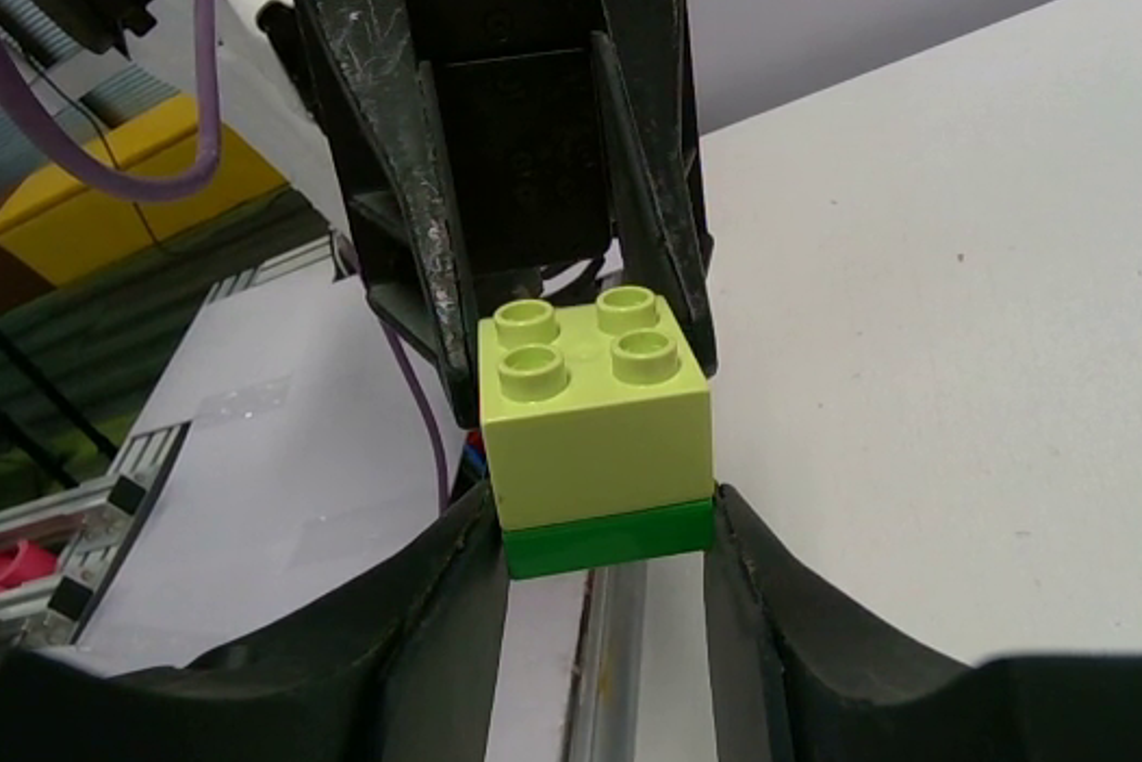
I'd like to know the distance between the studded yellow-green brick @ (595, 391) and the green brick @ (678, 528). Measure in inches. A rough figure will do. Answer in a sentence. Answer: Measured point to point, the studded yellow-green brick @ (595, 391) and the green brick @ (678, 528) are 1 inch apart.
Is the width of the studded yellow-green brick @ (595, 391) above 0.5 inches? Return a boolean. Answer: true
